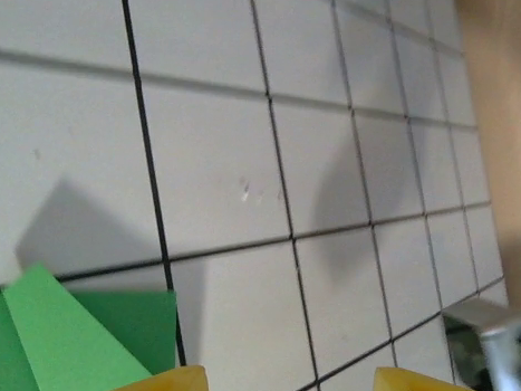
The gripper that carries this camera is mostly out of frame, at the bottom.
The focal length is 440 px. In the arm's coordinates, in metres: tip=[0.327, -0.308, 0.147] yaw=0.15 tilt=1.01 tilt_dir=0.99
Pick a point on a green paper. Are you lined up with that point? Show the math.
Green paper: at (79, 363)
Where the gripper would land if it went straight down: (56, 357)
Error right in the image ≈ 0.009 m
Error up in the image ≈ -0.002 m
Image right, in the arm's axes = (cos(yaw), sin(yaw)) = (cos(0.15), sin(0.15)) = (0.989, 0.149)
Image up, in the arm's axes = (-sin(yaw), cos(yaw)) = (-0.149, 0.989)
Move = error right · image right + error up · image up = 0.009 · (0.989, 0.149) + (-0.002) · (-0.149, 0.989) = (0.009, -0.001) m
Target = tip + move = (0.327, -0.308) + (0.009, -0.001) = (0.336, -0.309) m
Distance to move = √(0.009² + (-0.001)²) = 0.009 m
Lined up (within 0.02 m)? 0.009 < 0.02, so yes
